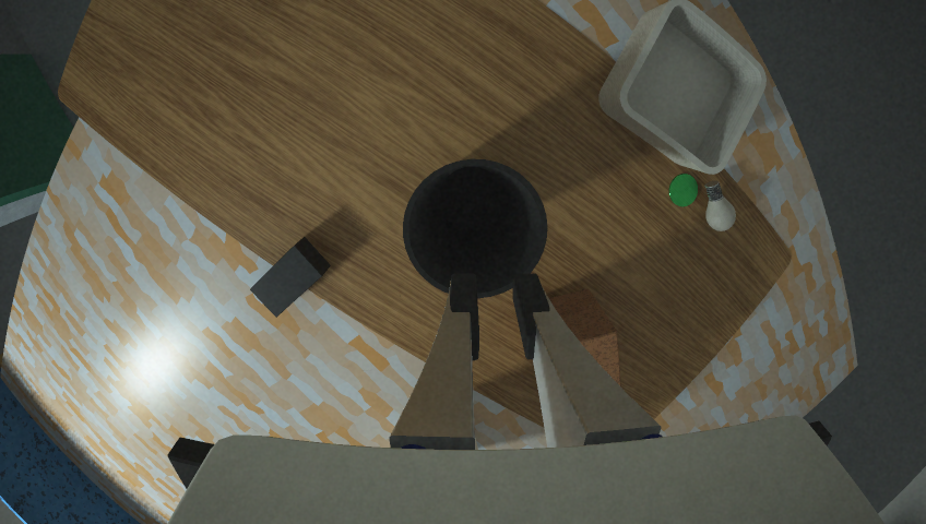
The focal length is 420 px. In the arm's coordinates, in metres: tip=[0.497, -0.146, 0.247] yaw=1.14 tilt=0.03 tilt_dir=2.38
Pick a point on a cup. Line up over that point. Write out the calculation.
Cup: pixel (475, 225)
Going straight down, the gripper lands at: (477, 199)
Gap right in the image ≈ -0.001 m
Gap up in the image ≈ -0.018 m
Image right, in the arm's axes = (cos(yaw), sin(yaw)) = (cos(1.14), sin(1.14)) = (0.418, 0.909)
Image up, in the arm's axes = (-sin(yaw), cos(yaw)) = (-0.909, 0.418)
Move = gap right × image right + gap up × image up = -0.001 × (0.418, 0.909) + (-0.018) × (-0.909, 0.418) = (0.016, -0.008) m
Goal = tip + move = (0.497, -0.146) + (0.016, -0.008) = (0.513, -0.154) m
Length of the move = √(0.016² + (-0.008)²) = 0.018 m
Already lined up (within 0.02 m)? 0.018 < 0.02, so yes
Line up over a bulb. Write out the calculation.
Bulb: pixel (719, 209)
Going straight down, the gripper lands at: (477, 199)
Gap right in the image ≈ 0.176 m
Gap up in the image ≈ 0.002 m
Image right, in the arm's axes = (cos(yaw), sin(yaw)) = (cos(1.14), sin(1.14)) = (0.418, 0.909)
Image up, in the arm's axes = (-sin(yaw), cos(yaw)) = (-0.909, 0.418)
Move = gap right × image right + gap up × image up = 0.176 × (0.418, 0.909) + 0.002 × (-0.909, 0.418) = (0.072, 0.161) m
Goal = tip + move = (0.497, -0.146) + (0.072, 0.161) = (0.569, 0.015) m
Length of the move = √(0.072² + 0.161²) = 0.176 m
Already lined up (within 0.02 m)? 0.176 ≥ 0.02, so no
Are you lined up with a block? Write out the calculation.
Block: pixel (291, 276)
Going straight down, the gripper lands at: (477, 199)
Gap right in the image ≈ -0.131 m
Gap up in the image ≈ -0.050 m
Image right, in the arm's axes = (cos(yaw), sin(yaw)) = (cos(1.14), sin(1.14)) = (0.418, 0.909)
Image up, in the arm's axes = (-sin(yaw), cos(yaw)) = (-0.909, 0.418)
Move = gap right × image right + gap up × image up = -0.131 × (0.418, 0.909) + (-0.050) × (-0.909, 0.418) = (-0.009, -0.140) m
Goal = tip + move = (0.497, -0.146) + (-0.009, -0.140) = (0.488, -0.286) m
Length of the move = √((-0.009)² + (-0.140)²) = 0.140 m
Lined up (within 0.02 m)? 0.140 ≥ 0.02, so no
